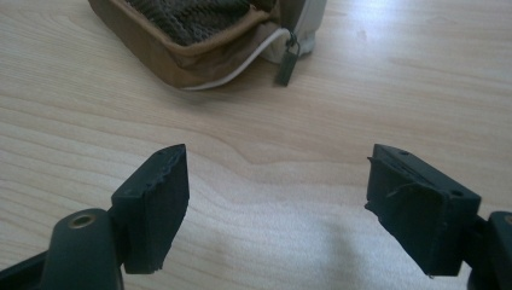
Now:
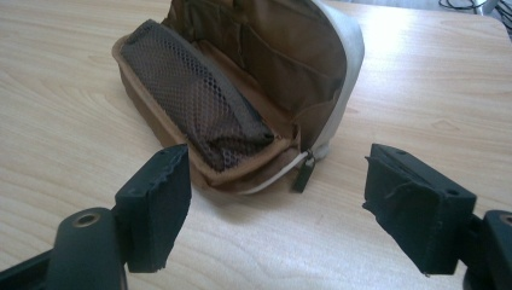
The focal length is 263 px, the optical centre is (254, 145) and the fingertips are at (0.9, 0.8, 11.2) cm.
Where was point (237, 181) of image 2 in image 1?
[210, 61]
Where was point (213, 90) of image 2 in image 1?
out of view
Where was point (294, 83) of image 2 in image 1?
out of view
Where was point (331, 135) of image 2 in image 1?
[316, 26]
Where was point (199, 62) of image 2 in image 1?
out of view
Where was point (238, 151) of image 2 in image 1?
[210, 26]
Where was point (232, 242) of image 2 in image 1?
[210, 134]
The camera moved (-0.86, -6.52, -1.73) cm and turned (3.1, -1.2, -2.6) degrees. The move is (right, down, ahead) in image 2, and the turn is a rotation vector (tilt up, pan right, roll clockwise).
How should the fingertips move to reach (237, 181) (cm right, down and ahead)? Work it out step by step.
In image 1: (210, 61)
Lens distortion: small
Corrected for the turn = (210, 61) rotated by (-3.1, 1.2, 2.6) degrees = (220, 75)
Parallax in y = 75 - 181 = -106 px
Pixels from centre = 75 - 145 = -70 px
Depth = (focal length * move down - pixels from centre * move ahead) / parallax = (263 * (-6.52) - (-70) * (-1.73)) / (-106) = (-1714.76 - 121.1) / (-106) = -1835.86 / (-106) = 17.3 cm
Right of the camera = (x - centre x) * depth / focal length = (237 - 254) * 17.3 / 263 = -1.1 cm
Down from the camera = (y - centre y) * depth / focal length = (181 - 145) * 17.3 / 263 = 2.4 cm
Offset = (right, down, depth) - fingertips = (-1.1, 2.4, 17.3) - (0.9, 0.8, 11.2) = (-2.0, 1.6, 6.1) cm
Would the fingertips close on that exact spot? no
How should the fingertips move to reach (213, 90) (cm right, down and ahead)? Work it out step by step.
In image 1: out of view, so can't triangulate
Depth by eye: about 18.4 cm
Right of the camera = (x - centre x) * depth / focal length = (213 - 254) * 18.4 / 263 = -2.9 cm
Down from the camera = (y - centre y) * depth / focal length = (90 - 145) * 18.4 / 263 = -3.8 cm
Offset = (right, down, depth) - fingertips = (-2.9, -3.8, 18.4) - (0.9, 0.8, 11.2) = (-3.8, -4.6, 7.2) cm
Would the fingertips close on that exact spot? no
